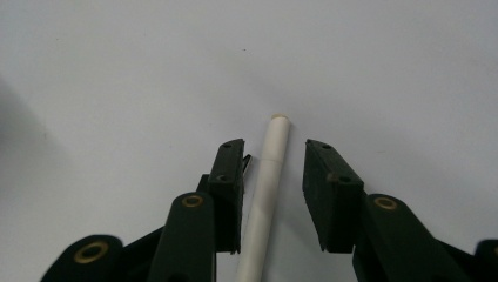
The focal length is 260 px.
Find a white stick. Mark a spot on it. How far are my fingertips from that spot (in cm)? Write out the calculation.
Where the fingertips would meet: at (268, 155), depth ≈ 11.2 cm
White stick: at (253, 254), depth ≈ 12.4 cm
Ahead = object depth - fingertip depth = 12.4 - 11.2 = 1.2 cm
Right of the fingertips ≈ -0.7 cm
Down from the fingertips ≈ 4.9 cm
Total distance = √(ahead² + right² + down²) = √(1.2² + (-0.7)² + 4.9²) = 5.1 cm
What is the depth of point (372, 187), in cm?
14.2
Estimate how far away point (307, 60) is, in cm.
17.2
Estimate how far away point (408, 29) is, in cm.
17.6
